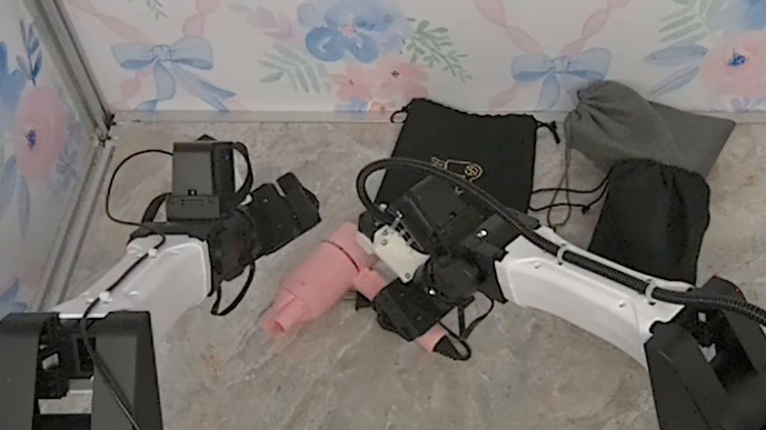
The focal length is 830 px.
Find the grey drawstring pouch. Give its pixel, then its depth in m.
(609, 122), 1.127 m
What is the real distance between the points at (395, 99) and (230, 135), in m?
0.25
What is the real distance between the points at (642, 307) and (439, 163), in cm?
56.0
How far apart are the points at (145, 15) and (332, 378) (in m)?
0.56
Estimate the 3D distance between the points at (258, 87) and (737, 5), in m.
0.69
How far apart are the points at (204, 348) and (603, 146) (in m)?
0.57
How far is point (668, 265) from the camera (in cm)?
96.4
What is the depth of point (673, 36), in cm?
115.3
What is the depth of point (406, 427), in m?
0.93
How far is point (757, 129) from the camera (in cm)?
122.5
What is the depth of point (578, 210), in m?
1.12
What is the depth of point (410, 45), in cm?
117.1
